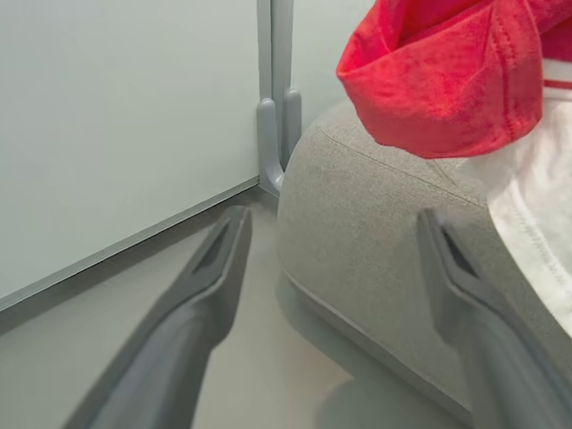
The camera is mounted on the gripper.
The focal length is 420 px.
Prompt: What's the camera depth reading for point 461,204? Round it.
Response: 0.37 m

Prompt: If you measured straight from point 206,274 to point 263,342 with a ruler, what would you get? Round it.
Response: 0.57 m

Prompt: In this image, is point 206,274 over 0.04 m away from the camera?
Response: yes

